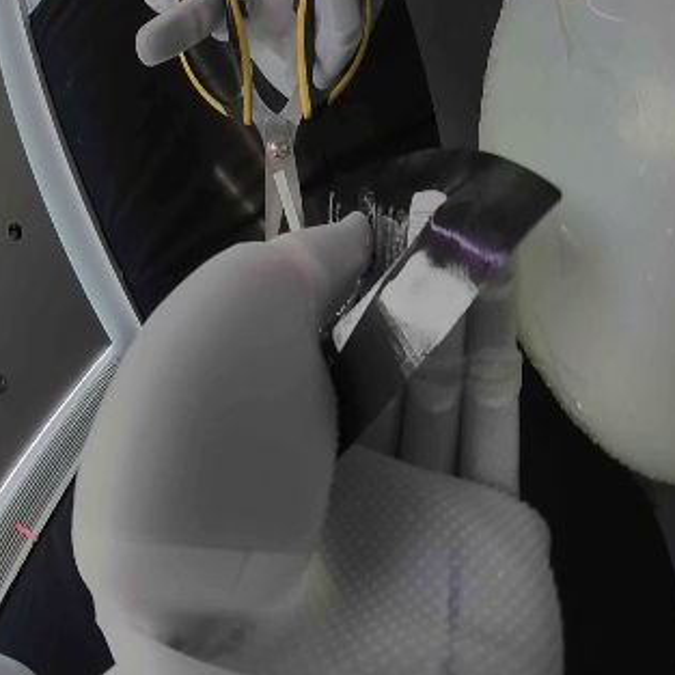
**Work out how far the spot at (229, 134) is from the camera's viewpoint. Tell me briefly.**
The spot at (229, 134) is at a depth of 108.5 centimeters.

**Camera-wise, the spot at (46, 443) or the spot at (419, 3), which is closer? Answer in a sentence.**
Of the spot at (46, 443) and the spot at (419, 3), the shallower in depth is the spot at (419, 3).

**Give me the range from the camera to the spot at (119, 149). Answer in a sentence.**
Looking through the camera, the spot at (119, 149) is about 107.8 centimeters away.

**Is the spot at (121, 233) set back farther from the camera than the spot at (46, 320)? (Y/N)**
Y

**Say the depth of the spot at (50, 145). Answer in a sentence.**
Relative to the camera, the spot at (50, 145) sits at a depth of 92.2 centimeters.

